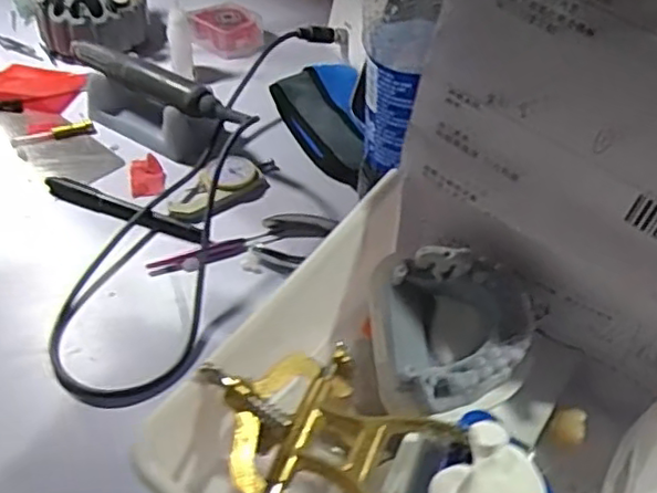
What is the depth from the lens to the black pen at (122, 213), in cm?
52.7
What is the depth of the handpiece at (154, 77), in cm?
59.0
